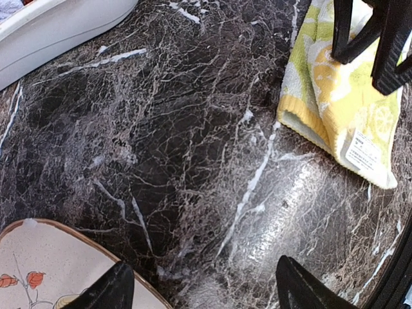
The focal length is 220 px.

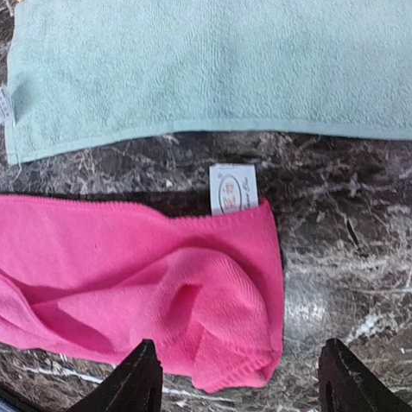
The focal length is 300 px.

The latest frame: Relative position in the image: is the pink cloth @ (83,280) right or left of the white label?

Left

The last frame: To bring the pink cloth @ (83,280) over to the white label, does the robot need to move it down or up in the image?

Up

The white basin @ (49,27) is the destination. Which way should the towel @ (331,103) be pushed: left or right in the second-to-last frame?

Left

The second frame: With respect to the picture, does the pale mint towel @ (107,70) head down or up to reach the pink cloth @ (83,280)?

Down

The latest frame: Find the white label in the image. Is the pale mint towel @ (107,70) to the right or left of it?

Left

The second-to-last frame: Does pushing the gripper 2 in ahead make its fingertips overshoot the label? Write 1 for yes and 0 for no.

0

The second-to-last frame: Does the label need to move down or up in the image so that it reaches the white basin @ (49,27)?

Up

